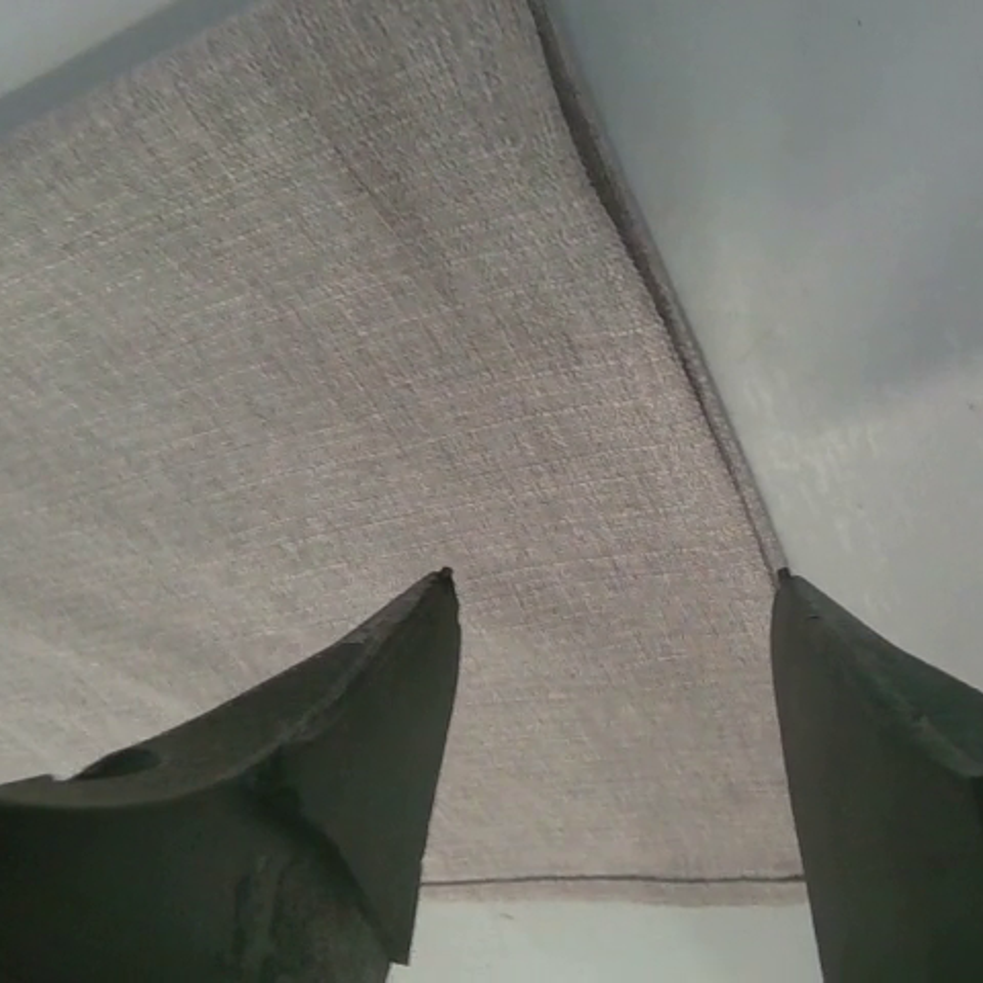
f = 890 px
[request] Going 2 centimeters along the direction the fingers point: short of the cloth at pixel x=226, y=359 still?
[reply] Yep
[request] aim check on the cloth, tolerance 4 centimeters
[reply] Nope
